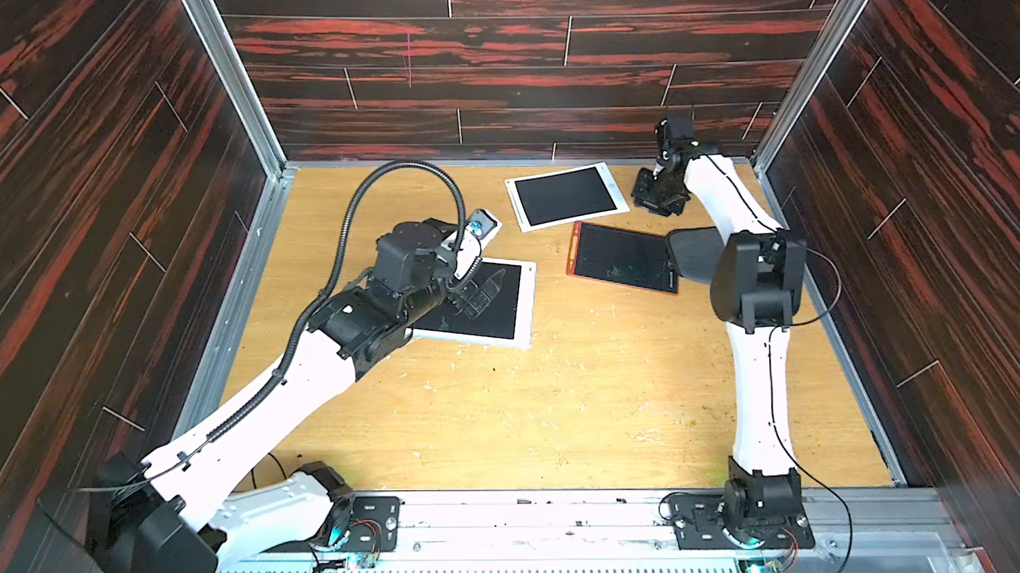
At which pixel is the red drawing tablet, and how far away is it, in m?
(601, 254), 1.073 m
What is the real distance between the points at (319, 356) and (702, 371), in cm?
69.7
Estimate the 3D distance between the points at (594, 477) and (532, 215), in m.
0.525
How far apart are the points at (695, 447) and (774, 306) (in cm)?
31.6
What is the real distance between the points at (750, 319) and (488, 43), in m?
0.668
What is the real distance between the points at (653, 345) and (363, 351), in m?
0.606
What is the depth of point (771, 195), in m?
1.227
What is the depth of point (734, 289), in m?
0.645
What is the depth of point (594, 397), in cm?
87.2
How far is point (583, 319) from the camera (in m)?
0.967
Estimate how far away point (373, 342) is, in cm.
52.6
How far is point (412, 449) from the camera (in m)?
0.827
